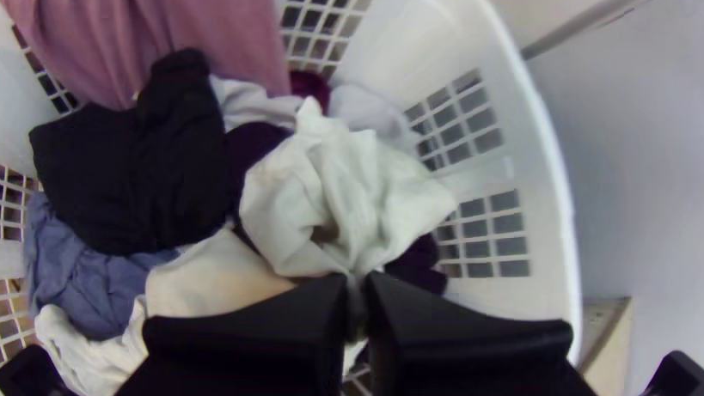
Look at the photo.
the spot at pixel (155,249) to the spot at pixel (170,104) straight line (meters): 0.137
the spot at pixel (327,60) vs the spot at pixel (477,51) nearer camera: spot at pixel (477,51)
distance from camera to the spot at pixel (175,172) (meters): 0.220
